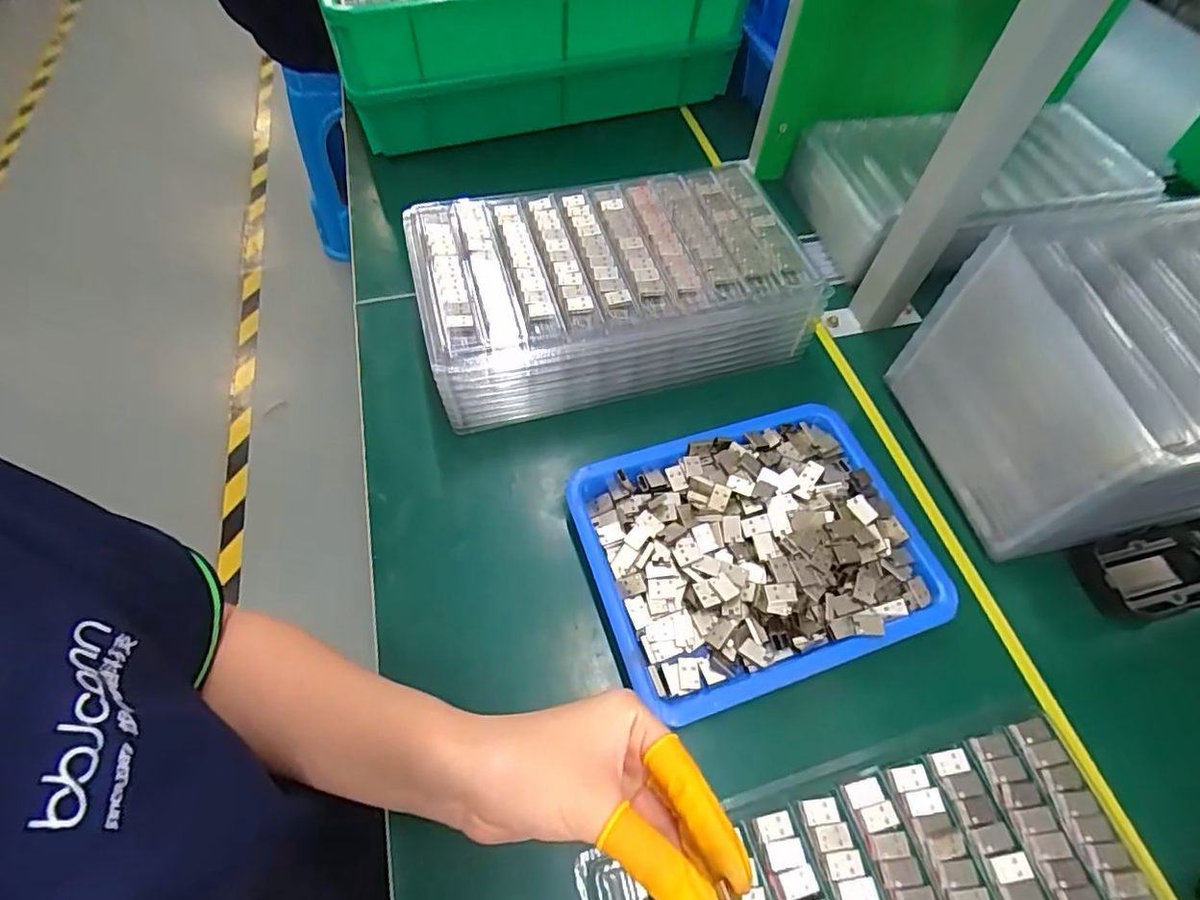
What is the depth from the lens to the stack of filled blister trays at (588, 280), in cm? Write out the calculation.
Edges: (422, 331), (808, 255)
True span across the view: about 32.3 cm
Span in pixels = sqrt((808 - 422)^2 + (331 - 255)^2) = 393 px
Focal length: about 570 px
Depth = focal length * true span / span in pixels = 570 * 32.3 / 393 = 46.8 cm
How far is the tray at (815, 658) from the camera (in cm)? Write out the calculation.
Edges: (607, 629), (907, 512)
True span across the view: about 21.6 cm
Span in pixels = sqrt((907 - 607)^2 + (629 - 512)^2) = 322 px
Depth = focal length * true span / span in pixels = 570 * 21.6 / 322 = 38.2 cm
